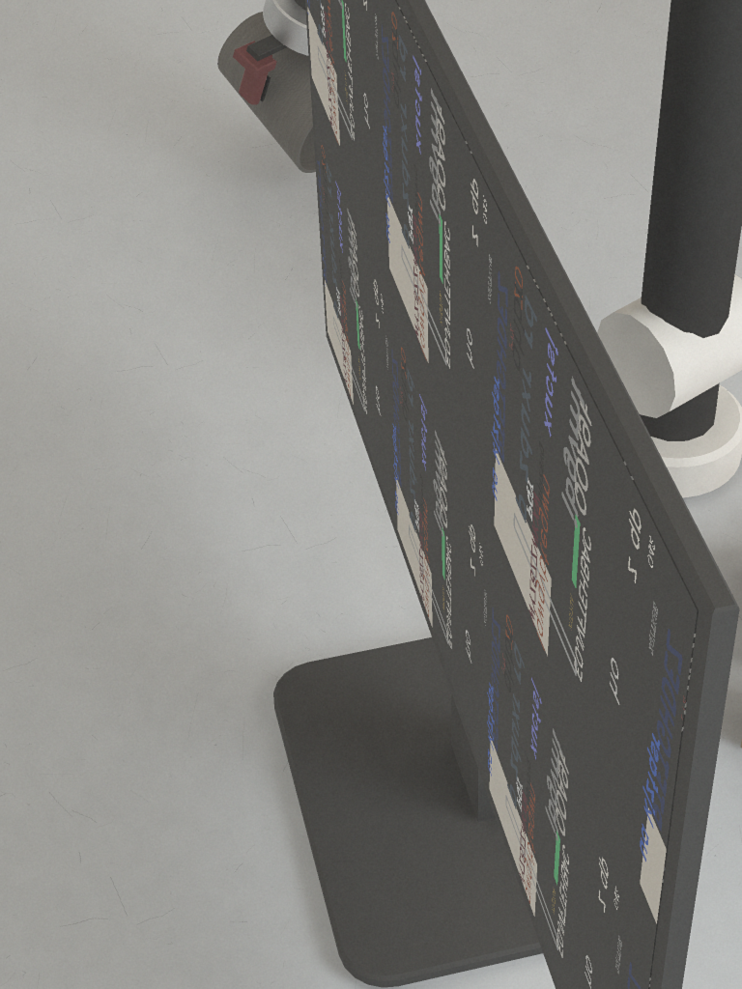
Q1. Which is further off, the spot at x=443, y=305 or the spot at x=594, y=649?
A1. My answer is the spot at x=443, y=305.

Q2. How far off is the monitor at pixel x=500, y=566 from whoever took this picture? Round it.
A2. Roughly 0.80 metres.

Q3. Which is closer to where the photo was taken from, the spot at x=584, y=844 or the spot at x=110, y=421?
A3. The closer one is the spot at x=584, y=844.

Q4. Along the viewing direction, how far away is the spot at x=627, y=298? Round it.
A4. Around 1.37 metres.

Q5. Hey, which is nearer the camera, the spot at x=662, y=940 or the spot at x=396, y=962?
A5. It looks like the spot at x=662, y=940 is nearer.

